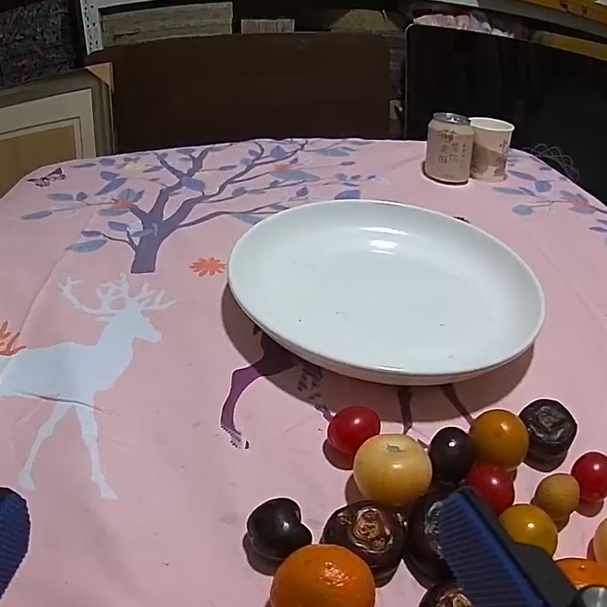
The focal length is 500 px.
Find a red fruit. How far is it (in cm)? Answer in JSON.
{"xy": [494, 485], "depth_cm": 23.2}
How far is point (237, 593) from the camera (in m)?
0.223
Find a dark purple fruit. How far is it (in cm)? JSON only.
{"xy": [278, 529], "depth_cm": 22.8}
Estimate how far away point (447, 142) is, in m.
0.583
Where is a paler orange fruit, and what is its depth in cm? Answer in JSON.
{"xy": [323, 587], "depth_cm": 18.7}
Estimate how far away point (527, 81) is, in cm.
115.0
